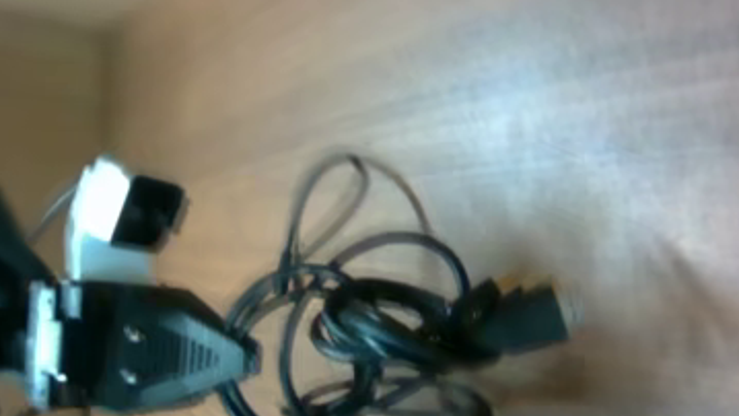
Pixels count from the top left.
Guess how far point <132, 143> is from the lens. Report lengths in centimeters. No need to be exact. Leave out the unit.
89

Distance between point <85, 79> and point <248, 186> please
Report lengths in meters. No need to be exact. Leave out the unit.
0.53

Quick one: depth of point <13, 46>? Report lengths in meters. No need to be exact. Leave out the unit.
0.94

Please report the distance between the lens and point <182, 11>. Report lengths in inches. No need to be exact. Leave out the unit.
31

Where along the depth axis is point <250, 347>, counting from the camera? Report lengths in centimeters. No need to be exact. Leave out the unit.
30

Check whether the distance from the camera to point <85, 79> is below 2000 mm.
yep

